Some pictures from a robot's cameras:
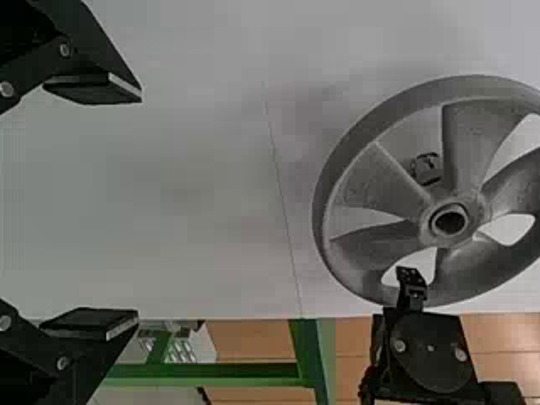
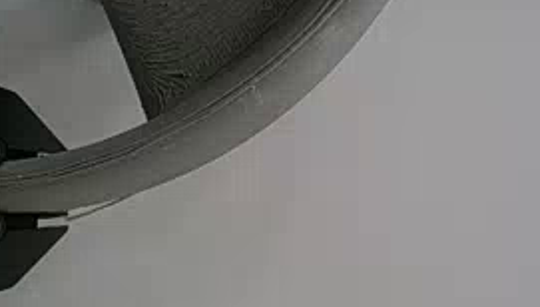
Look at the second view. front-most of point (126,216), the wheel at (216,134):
the wheel at (216,134)
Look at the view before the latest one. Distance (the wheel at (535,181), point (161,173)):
470mm
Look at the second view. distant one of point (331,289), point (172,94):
point (331,289)
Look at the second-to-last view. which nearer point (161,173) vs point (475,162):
point (475,162)
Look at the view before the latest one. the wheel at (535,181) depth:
371mm
